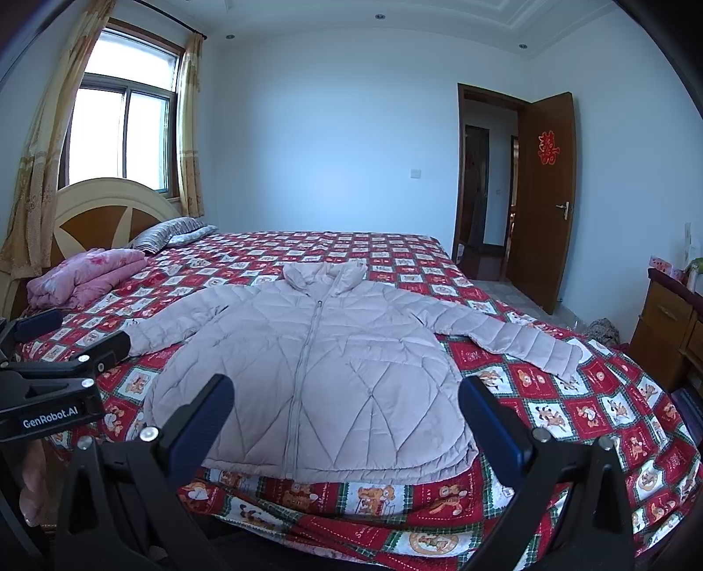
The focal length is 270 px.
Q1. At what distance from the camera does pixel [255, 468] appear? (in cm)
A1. 27.9 cm

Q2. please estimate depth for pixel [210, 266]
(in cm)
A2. 104.7 cm

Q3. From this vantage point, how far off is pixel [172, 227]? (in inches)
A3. 58.5 in

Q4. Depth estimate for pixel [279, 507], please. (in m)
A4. 0.246 m

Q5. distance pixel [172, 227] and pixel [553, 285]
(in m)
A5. 3.052 m

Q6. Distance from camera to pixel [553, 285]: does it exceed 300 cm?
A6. No

